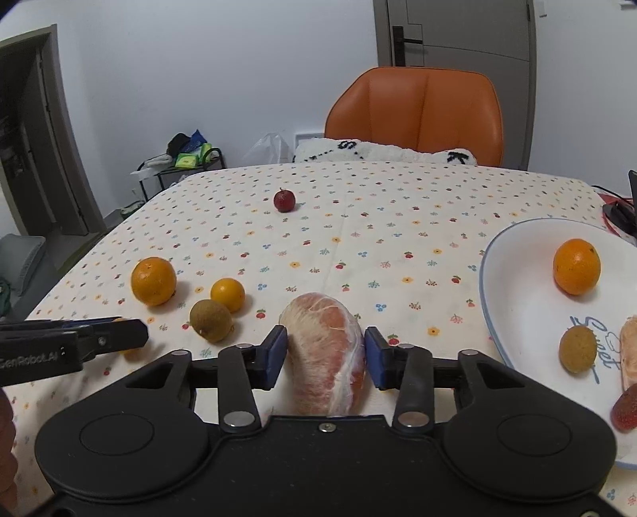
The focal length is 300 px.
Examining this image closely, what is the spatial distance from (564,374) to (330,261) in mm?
188

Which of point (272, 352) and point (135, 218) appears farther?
point (135, 218)

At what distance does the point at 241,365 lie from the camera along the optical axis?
0.275ft

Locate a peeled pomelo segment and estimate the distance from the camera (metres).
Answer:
(326, 354), 0.122 metres

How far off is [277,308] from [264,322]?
1.5 cm

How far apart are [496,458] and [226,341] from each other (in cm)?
16.8

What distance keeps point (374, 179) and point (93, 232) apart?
2.817 metres

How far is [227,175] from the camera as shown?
0.447 meters

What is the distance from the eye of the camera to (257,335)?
180mm

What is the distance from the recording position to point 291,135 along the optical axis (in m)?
1.597

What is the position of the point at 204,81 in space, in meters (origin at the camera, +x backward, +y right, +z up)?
(-1.453, -0.746, 1.103)

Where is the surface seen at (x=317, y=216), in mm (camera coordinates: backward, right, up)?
(-301, -11, 47)

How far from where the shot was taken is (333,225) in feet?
0.926

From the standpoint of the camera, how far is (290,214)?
309mm

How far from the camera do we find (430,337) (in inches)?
6.52

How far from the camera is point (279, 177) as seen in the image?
411 millimetres

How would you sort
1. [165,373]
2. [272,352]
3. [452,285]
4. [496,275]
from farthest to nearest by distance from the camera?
[452,285]
[496,275]
[272,352]
[165,373]

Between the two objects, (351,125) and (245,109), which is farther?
(245,109)
